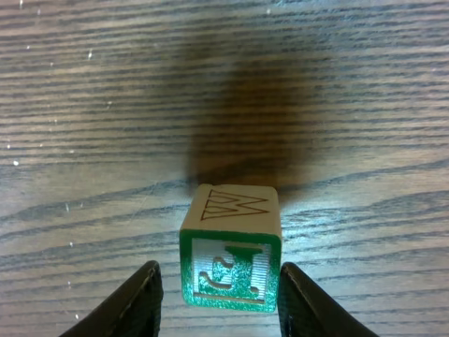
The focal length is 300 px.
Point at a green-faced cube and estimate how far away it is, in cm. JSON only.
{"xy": [230, 234], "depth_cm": 8.7}
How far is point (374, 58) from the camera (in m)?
0.09
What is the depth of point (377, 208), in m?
0.11
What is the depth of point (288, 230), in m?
0.12
